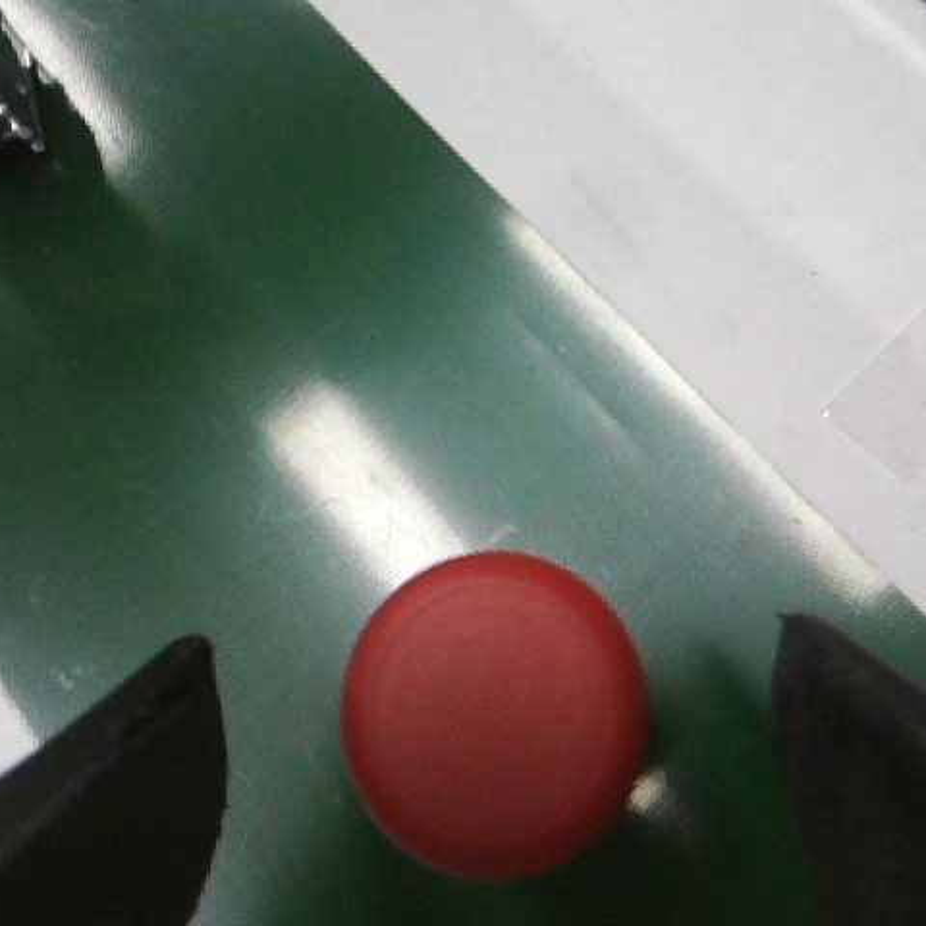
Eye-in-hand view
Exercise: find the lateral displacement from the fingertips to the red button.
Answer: left: 2 mm
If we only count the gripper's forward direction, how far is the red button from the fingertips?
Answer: 7 mm
